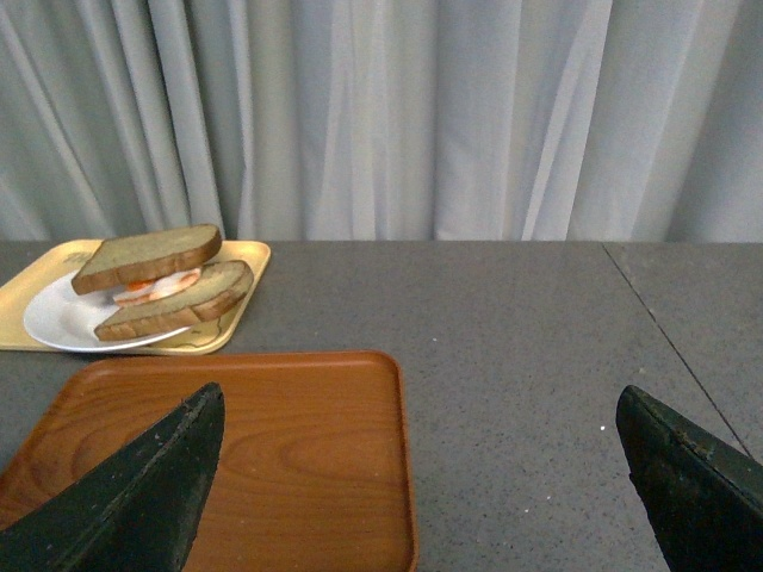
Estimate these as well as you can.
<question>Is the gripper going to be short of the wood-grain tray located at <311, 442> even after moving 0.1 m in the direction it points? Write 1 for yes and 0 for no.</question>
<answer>1</answer>
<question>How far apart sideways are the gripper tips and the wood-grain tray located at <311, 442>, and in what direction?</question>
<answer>Left 0.066 m</answer>
